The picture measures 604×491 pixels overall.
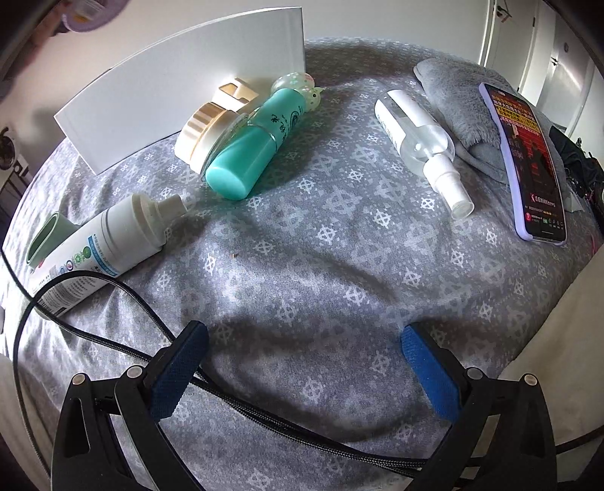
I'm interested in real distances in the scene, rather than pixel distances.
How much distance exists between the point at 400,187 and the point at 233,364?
0.510ft

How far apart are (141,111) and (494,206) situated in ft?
1.16

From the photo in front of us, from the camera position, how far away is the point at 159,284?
13.5 cm

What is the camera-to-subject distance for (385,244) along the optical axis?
134mm

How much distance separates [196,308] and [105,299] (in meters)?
0.09

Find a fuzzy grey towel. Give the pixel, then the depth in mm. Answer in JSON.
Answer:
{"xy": [457, 113], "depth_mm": 149}

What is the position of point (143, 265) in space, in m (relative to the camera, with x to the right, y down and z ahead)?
(-0.116, 0.007, 0.143)

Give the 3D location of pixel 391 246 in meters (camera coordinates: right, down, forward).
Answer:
(0.053, -0.005, 0.132)

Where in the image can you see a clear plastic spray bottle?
(419, 139)

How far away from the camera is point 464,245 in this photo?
0.417ft

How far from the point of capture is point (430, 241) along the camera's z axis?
0.13m

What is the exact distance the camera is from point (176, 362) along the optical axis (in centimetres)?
7.7

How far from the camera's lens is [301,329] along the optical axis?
0.385 ft

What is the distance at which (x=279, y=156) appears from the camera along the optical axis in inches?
6.89

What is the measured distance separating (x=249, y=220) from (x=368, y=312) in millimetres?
93

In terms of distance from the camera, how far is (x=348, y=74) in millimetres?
249

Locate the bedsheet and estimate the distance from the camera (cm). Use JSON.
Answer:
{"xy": [321, 264], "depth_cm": 13.1}

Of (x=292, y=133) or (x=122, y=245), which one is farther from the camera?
(x=292, y=133)

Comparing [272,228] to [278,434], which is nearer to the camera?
[278,434]
